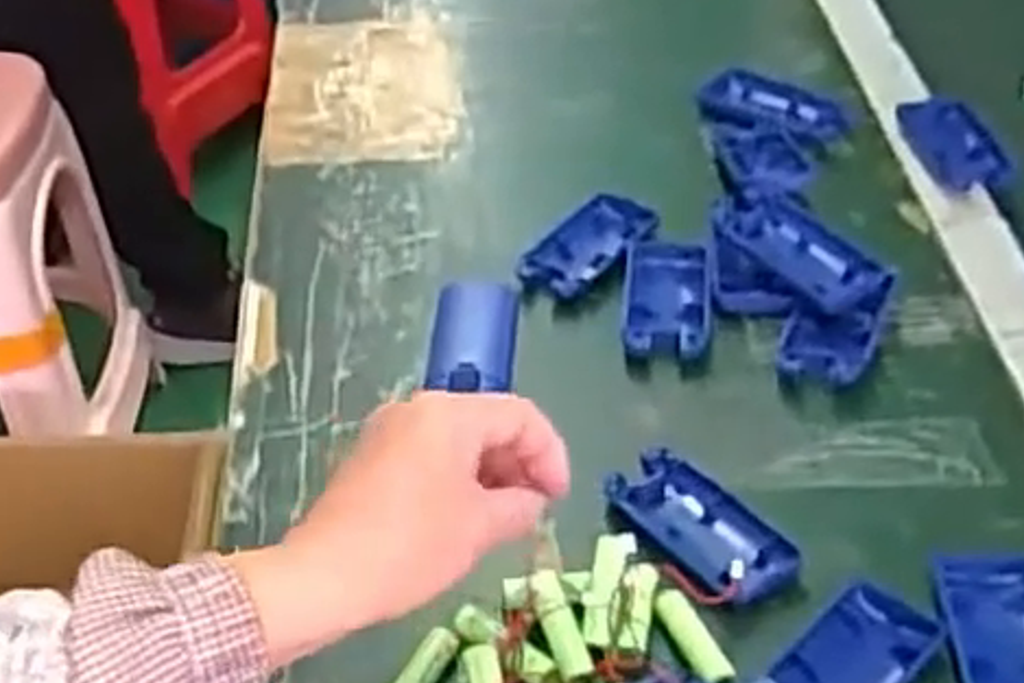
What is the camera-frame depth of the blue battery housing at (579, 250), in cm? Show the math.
Edge pixels: (530, 298), (643, 205)
Real span across the view ≈ 8.2 cm
Span in the image = √((643 − 530)² + (298 − 205)²) = 146 px
Focal length ≈ 1350 px
Depth = focal length × real span / span in the image = 1350 × 8.2 / 146 = 75.8 cm
